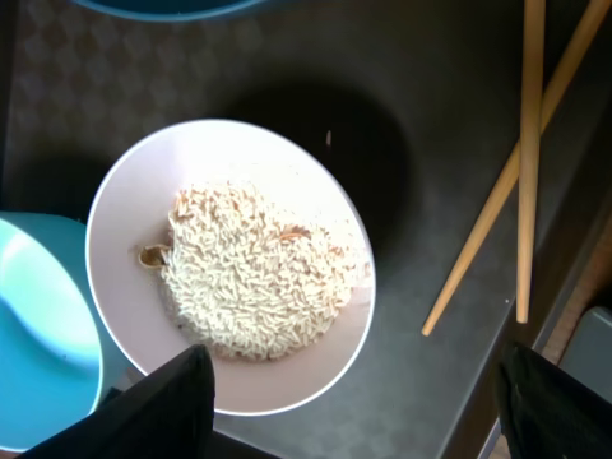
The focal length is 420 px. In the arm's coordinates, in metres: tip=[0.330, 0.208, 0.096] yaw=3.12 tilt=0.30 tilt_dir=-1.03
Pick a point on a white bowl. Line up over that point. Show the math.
White bowl: at (205, 151)
Spot straight below the gripper: (374, 294)
Gap right in the picture ≈ -0.074 m
Gap up in the picture ≈ 0.052 m
Picture right, in the arm's axes = (cos(yaw), sin(yaw)) = (cos(3.12), sin(3.12)) = (-1.000, 0.022)
Picture up, in the arm's axes = (-sin(yaw), cos(yaw)) = (-0.022, -1.000)
Move = gap right × picture right + gap up × picture up = -0.074 × (-1.000, 0.022) + 0.052 × (-0.022, -1.000) = (0.073, -0.054) m
Goal = tip + move = (0.330, 0.208) + (0.073, -0.054) = (0.403, 0.154) m
Length of the move = √(0.073² + (-0.054)²) = 0.091 m
Lined up to begin with (within 0.02 m)? 0.091 ≥ 0.02, so no
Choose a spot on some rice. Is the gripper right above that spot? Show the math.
Rice: at (259, 273)
Spot straight below the gripper: (374, 294)
Gap right in the picture ≈ -0.056 m
Gap up in the picture ≈ -0.003 m
Picture right, in the arm's axes = (cos(yaw), sin(yaw)) = (cos(3.12), sin(3.12)) = (-1.000, 0.022)
Picture up, in the arm's axes = (-sin(yaw), cos(yaw)) = (-0.022, -1.000)
Move = gap right × picture right + gap up × picture up = -0.056 × (-1.000, 0.022) + (-0.003) × (-0.022, -1.000) = (0.056, 0.002) m
Goal = tip + move = (0.330, 0.208) + (0.056, 0.002) = (0.386, 0.210) m
Length of the move = √(0.056² + 0.002²) = 0.056 m
Lined up (within 0.02 m)? 0.056 ≥ 0.02, so no
